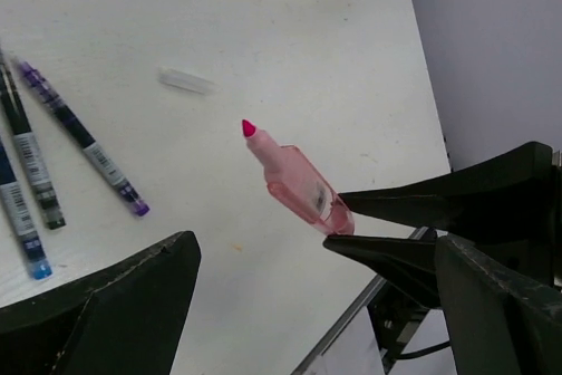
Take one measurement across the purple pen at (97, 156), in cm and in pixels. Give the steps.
Actual size ≈ 11.6 cm
Edges: (19, 61), (144, 213)
Size in pixels = √((144 − 19)² + (213 − 61)²) = 197 px
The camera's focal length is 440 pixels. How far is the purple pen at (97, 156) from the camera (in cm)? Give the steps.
Depth = focal length × actual size ÷ size in pixels = 440 × 11.6 ÷ 197 = 25.9 cm
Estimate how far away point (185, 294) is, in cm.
13.8
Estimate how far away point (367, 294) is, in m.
0.529
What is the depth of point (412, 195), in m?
0.239
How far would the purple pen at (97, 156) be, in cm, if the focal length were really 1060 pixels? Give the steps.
Depth = focal length × actual size ÷ size in pixels = 1060 × 11.6 ÷ 197 = 62.4 cm
